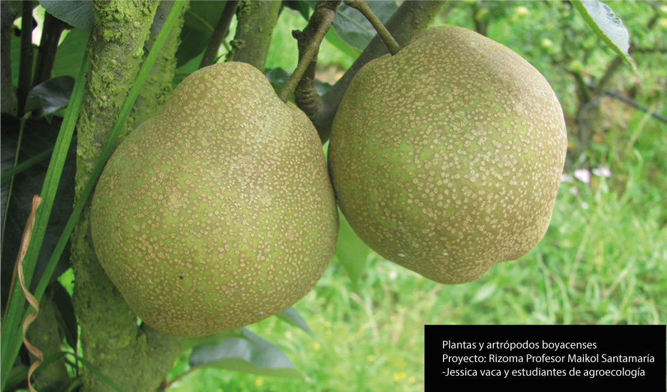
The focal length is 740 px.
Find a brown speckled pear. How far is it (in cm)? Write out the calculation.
Position in the image: (217, 206)
Opposite edges: (167, 333), (265, 79)
Apparent size = sqrt((265 - 167)**2 + (333 - 79)**2) = 272 px
Real size ~ 8.5 cm
Distance from the camera = focal length * real size / apparent size = 740 * 8.5 / 272 = 23.1 cm
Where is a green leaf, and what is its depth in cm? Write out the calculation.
Position in the image: (246, 356)
Opposite edges: (192, 349), (303, 374)
Apparent size = sqrt((303 - 192)**2 + (374 - 349)**2) = 114 px
Real size ~ 5.7 cm
Distance from the camera = focal length * real size / apparent size = 740 * 5.7 / 114 = 37.0 cm
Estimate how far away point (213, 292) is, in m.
0.229
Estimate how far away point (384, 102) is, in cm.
24.4
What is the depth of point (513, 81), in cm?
23.8
